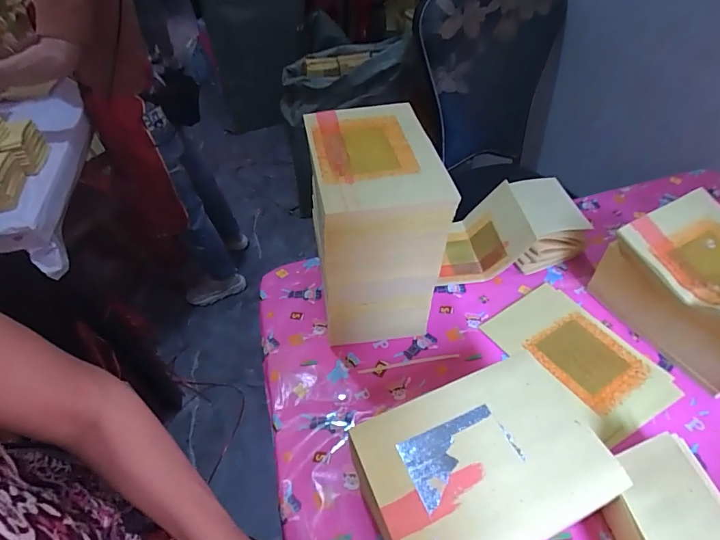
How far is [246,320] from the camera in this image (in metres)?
1.670

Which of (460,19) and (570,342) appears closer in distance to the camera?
(570,342)

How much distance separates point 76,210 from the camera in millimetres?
1557

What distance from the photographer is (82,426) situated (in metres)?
0.334

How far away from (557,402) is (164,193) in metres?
1.367

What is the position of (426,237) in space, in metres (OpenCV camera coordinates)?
(0.085, -0.041, 0.550)

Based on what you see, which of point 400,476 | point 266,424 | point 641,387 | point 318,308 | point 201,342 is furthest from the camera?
point 201,342

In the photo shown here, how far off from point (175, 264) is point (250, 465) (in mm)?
811

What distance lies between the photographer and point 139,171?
140.6 cm

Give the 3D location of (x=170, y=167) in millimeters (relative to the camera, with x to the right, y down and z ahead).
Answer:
(-613, -330, 1396)

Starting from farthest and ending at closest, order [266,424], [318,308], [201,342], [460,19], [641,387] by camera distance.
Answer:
[201,342]
[266,424]
[460,19]
[318,308]
[641,387]

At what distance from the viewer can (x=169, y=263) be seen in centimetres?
167.3

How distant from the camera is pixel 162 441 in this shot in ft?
1.256

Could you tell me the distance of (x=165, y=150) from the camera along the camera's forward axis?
1351 millimetres

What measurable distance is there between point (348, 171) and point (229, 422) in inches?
45.51

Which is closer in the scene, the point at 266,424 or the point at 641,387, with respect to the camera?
the point at 641,387

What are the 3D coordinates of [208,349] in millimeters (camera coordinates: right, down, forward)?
(-574, 301, 1630)

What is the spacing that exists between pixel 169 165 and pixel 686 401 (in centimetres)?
141.6

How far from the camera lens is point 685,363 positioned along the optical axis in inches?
24.44

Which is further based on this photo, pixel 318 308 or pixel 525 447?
pixel 318 308

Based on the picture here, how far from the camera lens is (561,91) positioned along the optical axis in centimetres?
137.2

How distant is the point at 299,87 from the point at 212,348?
1.071 meters

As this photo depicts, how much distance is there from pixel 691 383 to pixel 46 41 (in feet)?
4.680
